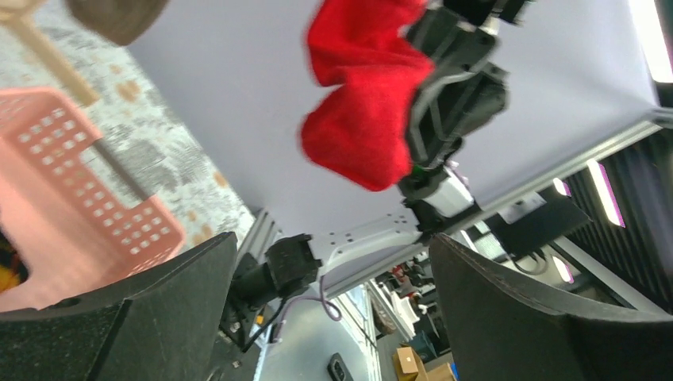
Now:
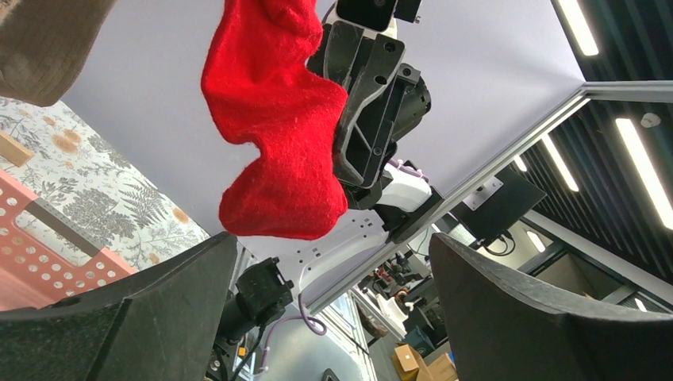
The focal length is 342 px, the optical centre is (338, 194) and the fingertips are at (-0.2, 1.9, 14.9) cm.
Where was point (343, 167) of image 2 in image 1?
[411, 135]
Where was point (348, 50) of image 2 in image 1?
[442, 34]
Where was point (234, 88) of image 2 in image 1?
[331, 42]
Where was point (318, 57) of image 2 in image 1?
[412, 34]
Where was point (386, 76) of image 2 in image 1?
[471, 64]
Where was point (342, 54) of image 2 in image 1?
[436, 37]
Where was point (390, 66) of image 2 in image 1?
[479, 56]
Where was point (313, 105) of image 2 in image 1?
[399, 64]
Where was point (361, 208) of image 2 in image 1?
[408, 199]
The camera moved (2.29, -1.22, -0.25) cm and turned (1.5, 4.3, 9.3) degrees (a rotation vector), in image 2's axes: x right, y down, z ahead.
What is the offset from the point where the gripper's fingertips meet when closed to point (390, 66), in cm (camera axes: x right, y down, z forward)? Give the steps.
In image 1: (479, 56)
Lens distortion: small
Corrected for the turn = (479, 56) rotated by (-1.5, -4.3, -9.3) degrees = (426, 51)
Disparity in x = 426 - 390 = 36 px
Pixels from centre = 426 - 338 = 88 px
Depth = (focal length * move right - pixels from centre * move ahead) / disparity = (342 * 2.29 - 88 * (-0.25)) / 36 = (783.18 - (-22)) / 36 = 805.18 / 36 = 22.4 cm
Right of the camera = (x - centre x) * depth / focal length = (390 - 338) * 22.4 / 342 = 3.4 cm
Down from the camera = (y - centre y) * depth / focal length = (66 - 194) * 22.4 / 342 = -8.4 cm
From the fingertips = (right, down, depth) - fingertips = (3.4, -8.4, 22.4) - (-0.2, 1.9, 14.9) = (3.6, -10.3, 7.5) cm
Between the fingers? no
